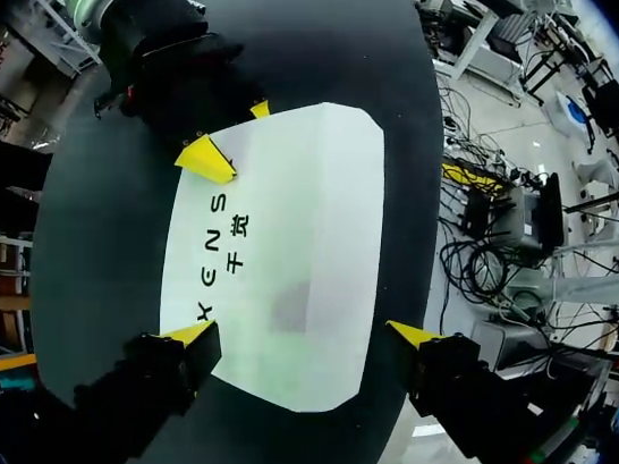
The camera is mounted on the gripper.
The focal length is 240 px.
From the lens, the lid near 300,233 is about 0.125 m away.
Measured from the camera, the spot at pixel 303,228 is 0.125 m away.
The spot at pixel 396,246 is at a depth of 0.214 m.
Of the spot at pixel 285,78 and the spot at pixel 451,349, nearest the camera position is the spot at pixel 451,349.
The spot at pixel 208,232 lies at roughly 0.160 m from the camera.
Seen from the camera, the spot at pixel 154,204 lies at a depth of 0.226 m.
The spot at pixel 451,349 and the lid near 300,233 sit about 0.091 m from each other.
